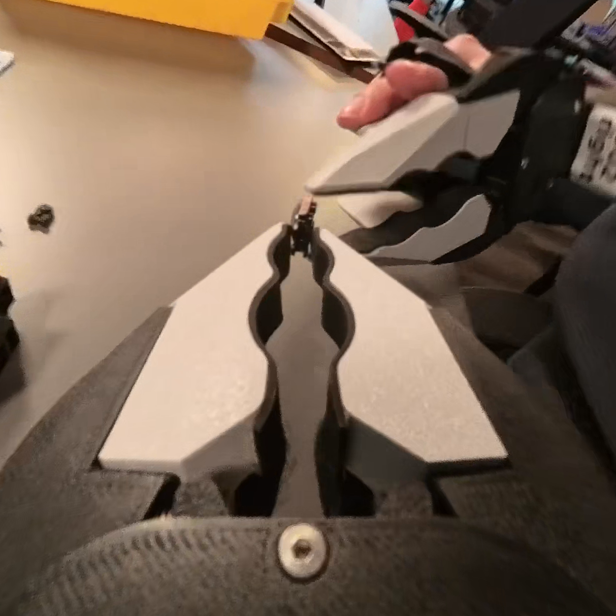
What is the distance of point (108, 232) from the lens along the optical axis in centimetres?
21.7

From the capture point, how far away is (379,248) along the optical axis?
6.23 inches

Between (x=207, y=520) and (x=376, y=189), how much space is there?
0.12m

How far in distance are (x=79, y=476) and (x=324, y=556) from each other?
0.04 metres

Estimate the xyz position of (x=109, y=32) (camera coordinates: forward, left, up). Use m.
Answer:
(0.349, 0.180, 0.251)

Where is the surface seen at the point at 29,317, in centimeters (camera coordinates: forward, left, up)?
(17.4, 11.8, -0.3)

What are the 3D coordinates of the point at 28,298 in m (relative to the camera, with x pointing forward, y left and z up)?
(0.178, 0.122, 0.005)

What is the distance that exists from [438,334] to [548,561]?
4.4 cm

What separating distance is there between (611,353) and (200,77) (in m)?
0.38

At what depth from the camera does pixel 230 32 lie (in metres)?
0.44

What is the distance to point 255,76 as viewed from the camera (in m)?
0.42

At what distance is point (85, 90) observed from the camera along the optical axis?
11.17 inches

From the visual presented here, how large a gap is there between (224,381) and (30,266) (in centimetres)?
16.0

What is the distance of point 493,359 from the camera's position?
8.4 centimetres

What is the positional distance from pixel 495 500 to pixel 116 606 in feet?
0.17

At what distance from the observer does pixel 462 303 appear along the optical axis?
1.015 feet

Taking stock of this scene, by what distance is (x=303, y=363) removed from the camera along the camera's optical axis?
0.711 feet

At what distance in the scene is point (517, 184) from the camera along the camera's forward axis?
7.64 inches
